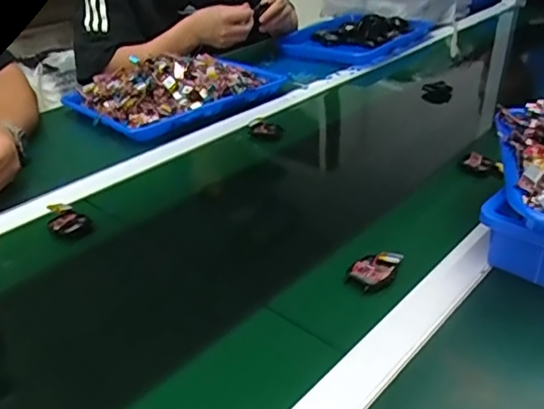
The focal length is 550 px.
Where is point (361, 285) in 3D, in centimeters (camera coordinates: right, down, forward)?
(8.4, 7.6, 51.3)

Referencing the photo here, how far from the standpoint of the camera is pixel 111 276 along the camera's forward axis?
1285mm

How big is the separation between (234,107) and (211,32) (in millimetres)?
251

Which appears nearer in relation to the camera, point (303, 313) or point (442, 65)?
point (303, 313)

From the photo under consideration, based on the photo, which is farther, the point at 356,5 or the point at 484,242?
the point at 356,5

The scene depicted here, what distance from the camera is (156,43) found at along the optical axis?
1.115 m

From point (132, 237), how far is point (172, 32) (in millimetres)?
474

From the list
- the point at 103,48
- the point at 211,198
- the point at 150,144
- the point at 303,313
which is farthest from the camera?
the point at 211,198

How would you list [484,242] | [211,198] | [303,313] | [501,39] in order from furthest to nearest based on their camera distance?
[501,39] → [211,198] → [484,242] → [303,313]

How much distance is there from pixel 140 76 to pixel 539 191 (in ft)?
2.196

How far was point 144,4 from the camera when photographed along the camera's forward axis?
1160 mm

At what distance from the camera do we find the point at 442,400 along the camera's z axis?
401 mm

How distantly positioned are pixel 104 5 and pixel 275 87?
42.9 centimetres

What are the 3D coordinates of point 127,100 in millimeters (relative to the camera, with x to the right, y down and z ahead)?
(-229, -165, 871)

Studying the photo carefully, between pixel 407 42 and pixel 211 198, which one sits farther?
pixel 211 198

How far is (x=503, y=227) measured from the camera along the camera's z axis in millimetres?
495

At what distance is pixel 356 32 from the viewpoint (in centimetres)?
126.3

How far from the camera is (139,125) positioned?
2.704ft

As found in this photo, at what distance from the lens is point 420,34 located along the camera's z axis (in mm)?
1271

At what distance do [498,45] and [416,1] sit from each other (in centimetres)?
63.4

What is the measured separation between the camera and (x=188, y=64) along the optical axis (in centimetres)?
91.2

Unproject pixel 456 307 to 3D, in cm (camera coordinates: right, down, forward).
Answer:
(16.3, 9.1, 48.5)

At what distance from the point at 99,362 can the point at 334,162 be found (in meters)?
1.531
